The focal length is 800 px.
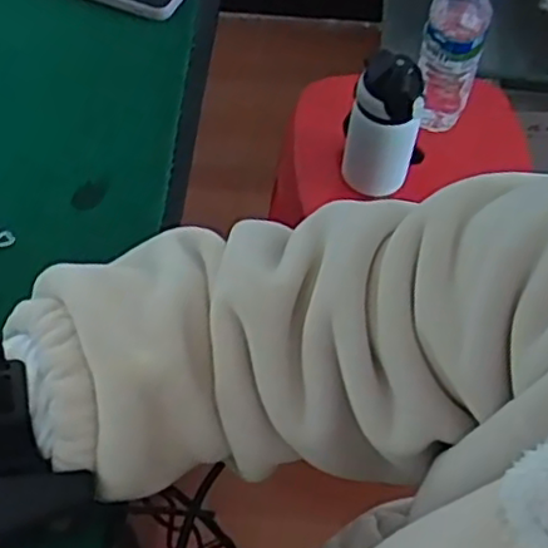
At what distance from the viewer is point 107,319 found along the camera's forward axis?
0.380 m

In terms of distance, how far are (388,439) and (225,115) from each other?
1193 mm

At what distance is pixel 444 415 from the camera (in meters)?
0.339

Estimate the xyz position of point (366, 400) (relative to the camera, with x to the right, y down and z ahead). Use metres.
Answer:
(0.041, 0.056, 0.356)

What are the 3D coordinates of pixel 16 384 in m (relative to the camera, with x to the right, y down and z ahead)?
(-0.122, 0.052, 0.377)

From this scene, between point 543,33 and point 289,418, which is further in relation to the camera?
point 543,33

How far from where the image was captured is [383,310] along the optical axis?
353 mm

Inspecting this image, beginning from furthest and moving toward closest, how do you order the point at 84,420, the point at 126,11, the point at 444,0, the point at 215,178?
the point at 215,178, the point at 444,0, the point at 126,11, the point at 84,420

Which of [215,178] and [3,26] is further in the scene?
[215,178]

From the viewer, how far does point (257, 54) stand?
154.3cm

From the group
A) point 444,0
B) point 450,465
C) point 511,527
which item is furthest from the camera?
point 444,0

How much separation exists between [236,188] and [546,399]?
1142 mm

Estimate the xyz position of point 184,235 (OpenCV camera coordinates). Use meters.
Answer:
(-0.048, -0.021, 0.427)

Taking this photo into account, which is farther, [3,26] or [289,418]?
[3,26]

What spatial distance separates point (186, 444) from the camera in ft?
1.312

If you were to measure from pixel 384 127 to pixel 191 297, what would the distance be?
1.595 ft

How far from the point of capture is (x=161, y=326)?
0.378 meters

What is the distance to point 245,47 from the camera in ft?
5.205

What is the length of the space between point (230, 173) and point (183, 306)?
1.066 meters

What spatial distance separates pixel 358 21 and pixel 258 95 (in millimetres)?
364

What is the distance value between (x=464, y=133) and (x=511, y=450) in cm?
109.2

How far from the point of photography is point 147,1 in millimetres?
605

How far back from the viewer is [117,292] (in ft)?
1.282
